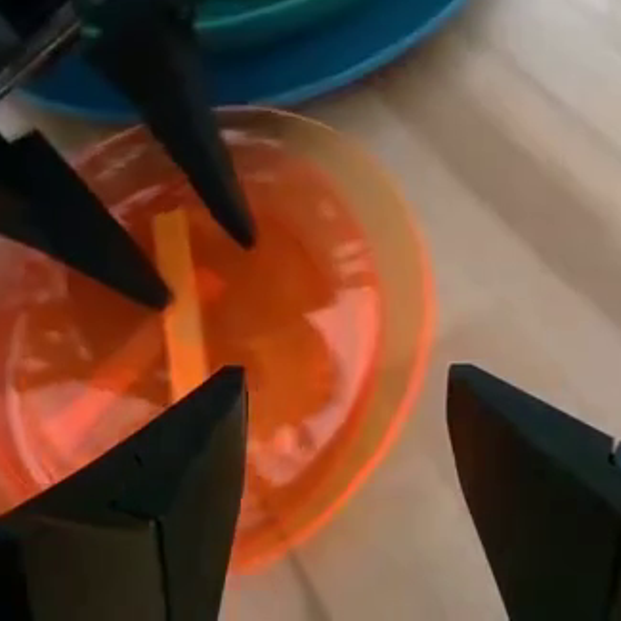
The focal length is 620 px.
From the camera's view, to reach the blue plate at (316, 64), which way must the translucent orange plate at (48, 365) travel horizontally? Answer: Right
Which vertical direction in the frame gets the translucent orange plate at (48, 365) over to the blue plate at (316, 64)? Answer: Up
